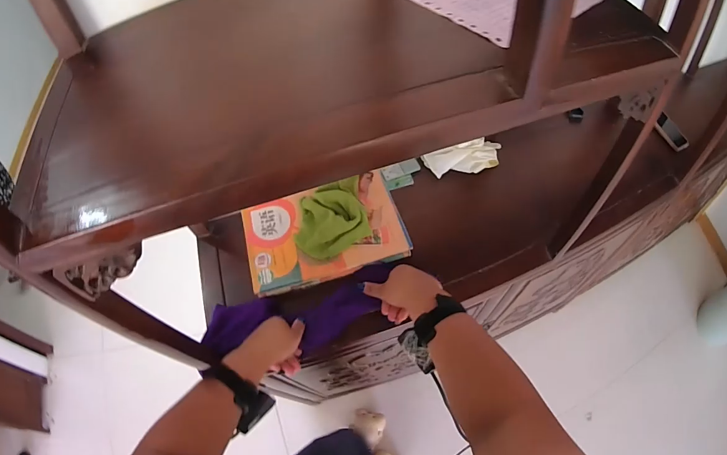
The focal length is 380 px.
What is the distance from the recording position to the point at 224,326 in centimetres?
55.6

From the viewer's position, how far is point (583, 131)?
2.507ft

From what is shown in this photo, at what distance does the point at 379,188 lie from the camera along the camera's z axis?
2.220 ft

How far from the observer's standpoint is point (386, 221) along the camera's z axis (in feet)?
2.103

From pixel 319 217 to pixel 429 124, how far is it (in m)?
0.438

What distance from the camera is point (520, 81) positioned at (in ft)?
0.690

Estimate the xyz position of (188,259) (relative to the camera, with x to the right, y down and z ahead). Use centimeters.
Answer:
(-32.2, 6.6, 66.0)

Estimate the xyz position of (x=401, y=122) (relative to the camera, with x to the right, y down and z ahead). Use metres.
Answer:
(0.023, -0.062, 0.221)

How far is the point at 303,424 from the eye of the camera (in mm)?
1307

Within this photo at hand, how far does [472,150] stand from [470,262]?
0.753ft

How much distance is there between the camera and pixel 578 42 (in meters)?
0.251

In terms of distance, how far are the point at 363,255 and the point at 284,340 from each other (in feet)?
0.623

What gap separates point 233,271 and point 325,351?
214 millimetres

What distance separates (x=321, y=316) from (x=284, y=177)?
1.346ft

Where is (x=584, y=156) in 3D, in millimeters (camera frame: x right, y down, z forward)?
(518, -146, 776)

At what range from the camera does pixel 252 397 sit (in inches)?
17.24

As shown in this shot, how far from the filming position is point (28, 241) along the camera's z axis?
0.600 ft

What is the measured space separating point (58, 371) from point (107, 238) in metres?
1.945
